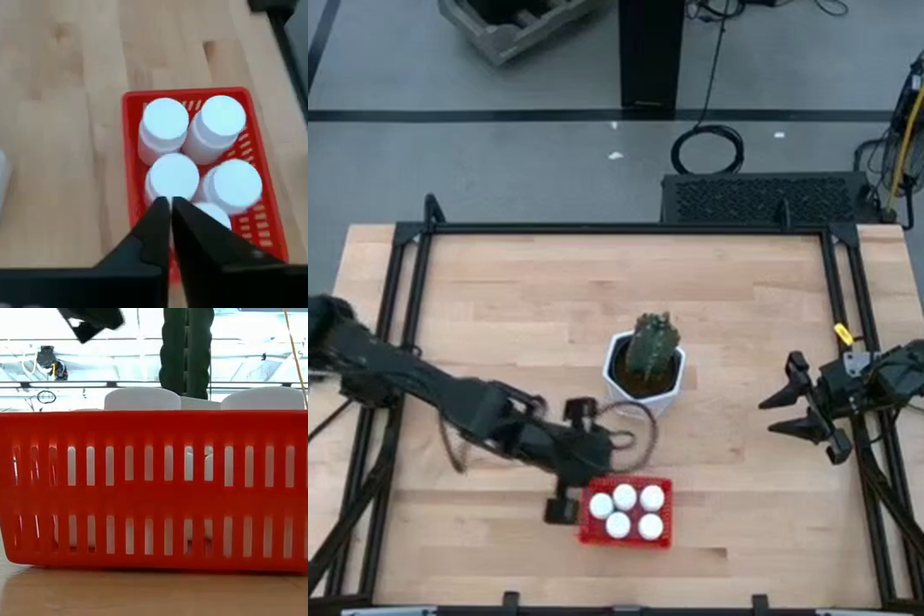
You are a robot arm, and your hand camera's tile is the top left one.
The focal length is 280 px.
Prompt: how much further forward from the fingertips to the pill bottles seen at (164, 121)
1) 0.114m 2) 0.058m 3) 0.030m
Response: 1

